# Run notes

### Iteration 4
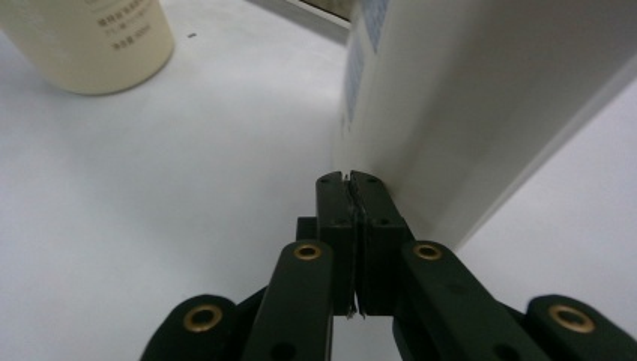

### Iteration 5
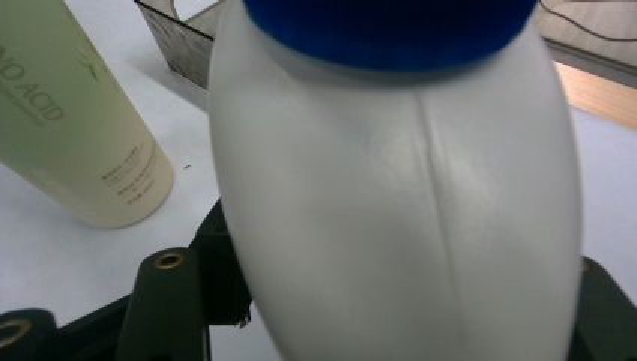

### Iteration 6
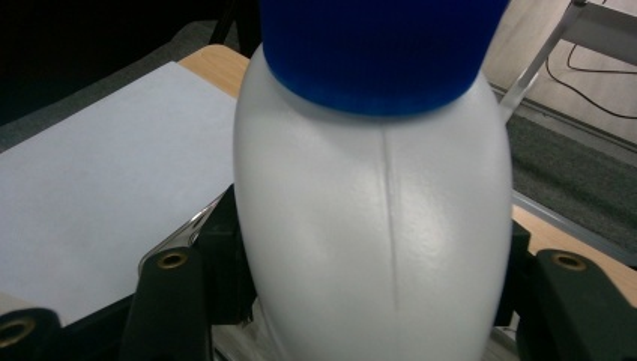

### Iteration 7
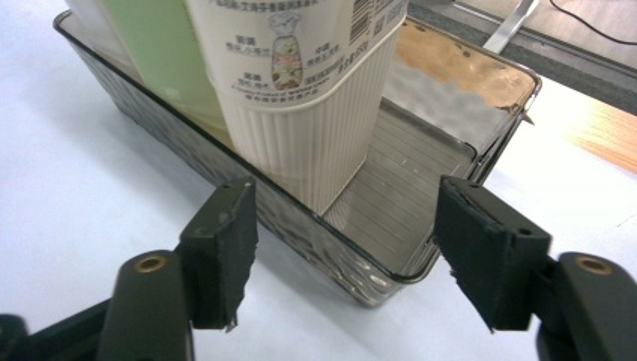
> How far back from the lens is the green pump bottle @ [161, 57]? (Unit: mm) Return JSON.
{"estimate_mm": 146}
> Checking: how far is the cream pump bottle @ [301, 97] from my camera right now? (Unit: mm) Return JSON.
{"estimate_mm": 111}
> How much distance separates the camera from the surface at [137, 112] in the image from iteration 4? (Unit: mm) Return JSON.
{"estimate_mm": 182}
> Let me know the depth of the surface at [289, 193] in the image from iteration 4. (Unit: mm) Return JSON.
{"estimate_mm": 156}
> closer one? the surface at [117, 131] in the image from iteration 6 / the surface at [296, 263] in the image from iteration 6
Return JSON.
{"estimate": "surface at [296, 263] in the image from iteration 6"}
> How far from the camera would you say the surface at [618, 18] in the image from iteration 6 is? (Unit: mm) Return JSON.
{"estimate_mm": 1141}
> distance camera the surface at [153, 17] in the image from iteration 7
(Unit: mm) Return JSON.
{"estimate_mm": 129}
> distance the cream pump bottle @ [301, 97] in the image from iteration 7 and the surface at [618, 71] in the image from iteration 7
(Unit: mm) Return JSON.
{"estimate_mm": 1660}
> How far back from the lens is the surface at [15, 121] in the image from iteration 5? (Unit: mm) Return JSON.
{"estimate_mm": 153}
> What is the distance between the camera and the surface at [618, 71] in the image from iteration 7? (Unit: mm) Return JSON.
{"estimate_mm": 1241}
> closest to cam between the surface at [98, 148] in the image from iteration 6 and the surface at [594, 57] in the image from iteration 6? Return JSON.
{"estimate": "surface at [98, 148] in the image from iteration 6"}
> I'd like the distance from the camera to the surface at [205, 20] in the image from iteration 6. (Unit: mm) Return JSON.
{"estimate_mm": 1555}
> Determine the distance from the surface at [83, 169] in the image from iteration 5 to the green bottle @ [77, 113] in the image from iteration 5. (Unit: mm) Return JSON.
{"estimate_mm": 38}
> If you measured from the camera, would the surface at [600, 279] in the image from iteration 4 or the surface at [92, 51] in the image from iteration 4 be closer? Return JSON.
{"estimate": "surface at [600, 279] in the image from iteration 4"}
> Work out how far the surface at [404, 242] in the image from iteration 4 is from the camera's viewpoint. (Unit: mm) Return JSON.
{"estimate_mm": 76}
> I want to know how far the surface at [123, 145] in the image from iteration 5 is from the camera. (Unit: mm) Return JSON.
{"estimate_mm": 206}
